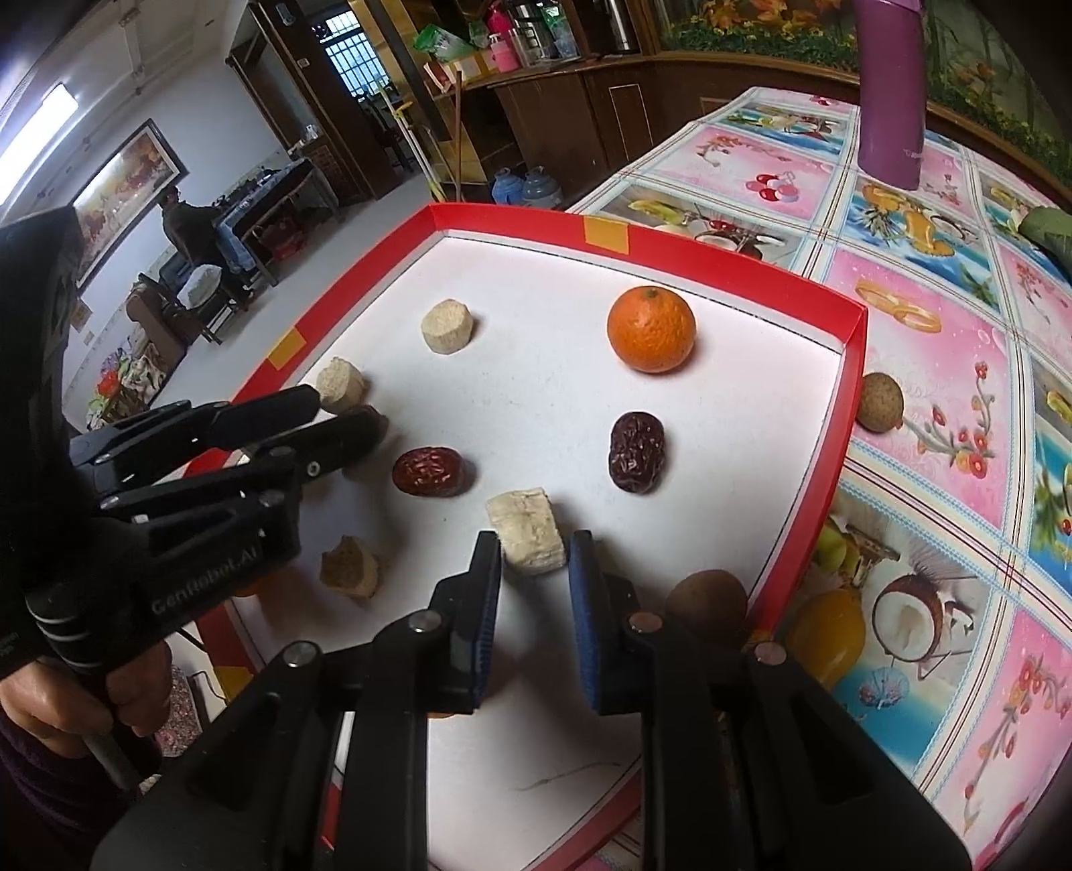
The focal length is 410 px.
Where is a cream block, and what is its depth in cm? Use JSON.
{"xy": [526, 533], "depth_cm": 12.0}
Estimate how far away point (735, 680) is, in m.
0.062
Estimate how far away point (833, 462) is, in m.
0.095
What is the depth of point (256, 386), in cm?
20.2
